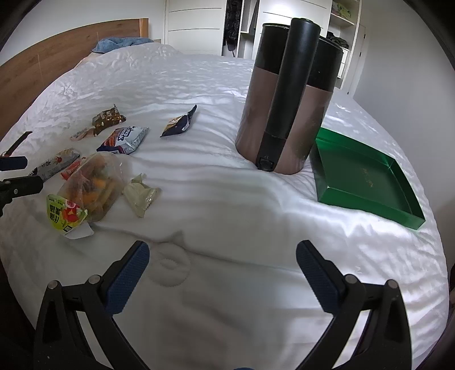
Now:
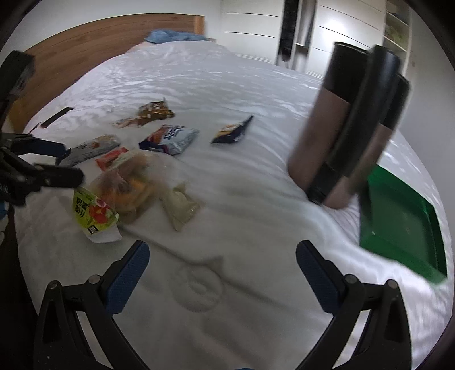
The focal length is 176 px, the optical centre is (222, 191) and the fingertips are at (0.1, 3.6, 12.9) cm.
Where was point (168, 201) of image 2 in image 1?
[128, 193]
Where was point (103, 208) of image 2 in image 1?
[73, 208]
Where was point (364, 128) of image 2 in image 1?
[290, 92]
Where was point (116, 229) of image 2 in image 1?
[88, 225]
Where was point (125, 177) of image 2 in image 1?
[88, 176]
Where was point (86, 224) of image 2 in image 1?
[61, 227]
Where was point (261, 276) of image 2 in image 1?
[223, 241]
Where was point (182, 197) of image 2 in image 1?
[140, 187]
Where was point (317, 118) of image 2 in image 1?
[254, 95]
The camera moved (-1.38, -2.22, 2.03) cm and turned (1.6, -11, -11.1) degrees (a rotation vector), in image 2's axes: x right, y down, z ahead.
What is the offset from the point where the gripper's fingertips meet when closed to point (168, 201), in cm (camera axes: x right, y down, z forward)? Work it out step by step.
Match in image 1: (128, 193)
Lens distortion: too large to triangulate
Depth by eye ≈ 20.2 cm
Right of the camera ≈ -6.4 cm
Down from the camera ≈ 1.2 cm
Offset = (right, down, depth) - fingertips = (-6.4, 1.2, 20.2) - (0.1, 3.6, 12.9) = (-6.5, -2.4, 7.3) cm
Would the fingertips close on that exact spot? no
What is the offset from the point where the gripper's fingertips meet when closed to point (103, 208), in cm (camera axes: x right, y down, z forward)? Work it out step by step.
Match in image 1: (73, 208)
Lens distortion: too large to triangulate
Depth by eye ≈ 14.3 cm
Right of the camera ≈ -11.7 cm
Down from the camera ≈ 1.6 cm
Offset = (right, down, depth) - fingertips = (-11.7, 1.6, 14.3) - (0.1, 3.6, 12.9) = (-11.8, -2.0, 1.4) cm
Would the fingertips close on that exact spot? no
